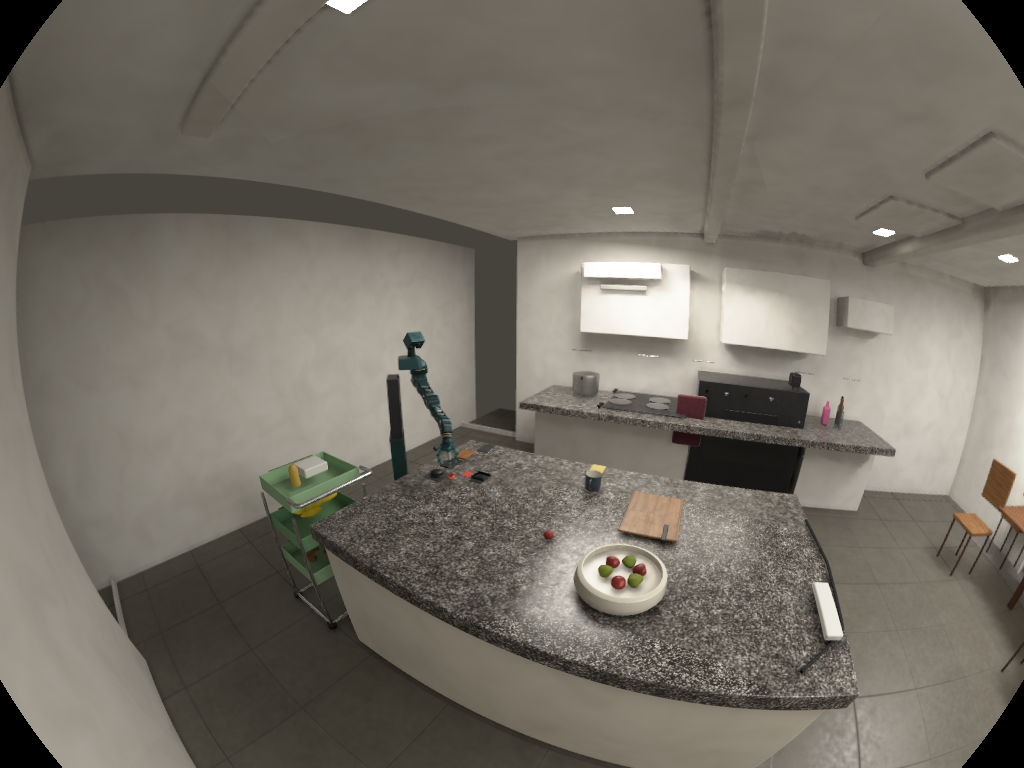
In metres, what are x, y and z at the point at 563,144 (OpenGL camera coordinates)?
(0.304, 1.416, -1.764)

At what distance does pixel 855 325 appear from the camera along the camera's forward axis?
2587mm

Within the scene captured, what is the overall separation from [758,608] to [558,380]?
13.271 ft

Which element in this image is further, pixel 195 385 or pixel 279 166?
pixel 195 385

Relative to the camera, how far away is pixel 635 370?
4.338 metres

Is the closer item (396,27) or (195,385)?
(396,27)

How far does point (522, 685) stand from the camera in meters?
1.066

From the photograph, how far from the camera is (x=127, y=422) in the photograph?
1.655 m

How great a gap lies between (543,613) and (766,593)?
0.927m

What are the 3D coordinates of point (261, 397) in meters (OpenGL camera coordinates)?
(-2.445, -0.132, -2.884)

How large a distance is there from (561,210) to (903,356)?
4661mm

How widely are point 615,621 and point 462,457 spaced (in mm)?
1620

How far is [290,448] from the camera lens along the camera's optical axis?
321.8 centimetres

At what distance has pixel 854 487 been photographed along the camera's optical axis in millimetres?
2589

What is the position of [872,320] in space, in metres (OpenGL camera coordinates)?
(3.999, 0.704, -2.454)

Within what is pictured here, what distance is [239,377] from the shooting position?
265.2 cm

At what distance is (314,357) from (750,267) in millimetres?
5045

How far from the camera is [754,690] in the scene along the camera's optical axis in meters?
0.614

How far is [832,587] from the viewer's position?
892mm

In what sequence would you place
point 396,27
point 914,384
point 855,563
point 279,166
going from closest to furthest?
point 396,27, point 279,166, point 855,563, point 914,384

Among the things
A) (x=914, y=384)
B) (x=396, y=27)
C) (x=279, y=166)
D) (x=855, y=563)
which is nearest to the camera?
(x=396, y=27)

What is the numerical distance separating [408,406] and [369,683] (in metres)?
3.739
